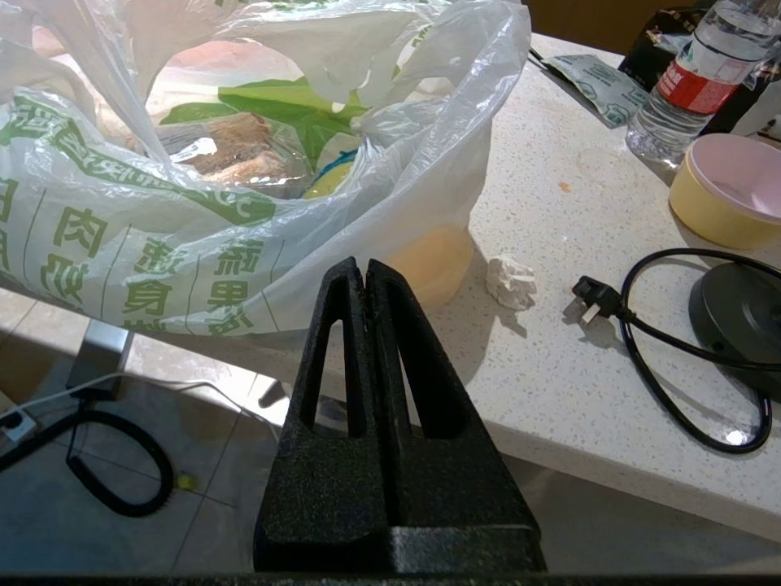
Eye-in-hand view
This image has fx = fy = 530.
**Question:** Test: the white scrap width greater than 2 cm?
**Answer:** yes

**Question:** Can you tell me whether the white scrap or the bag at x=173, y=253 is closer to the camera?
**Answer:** bag

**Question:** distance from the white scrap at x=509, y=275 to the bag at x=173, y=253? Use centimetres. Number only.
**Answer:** 27

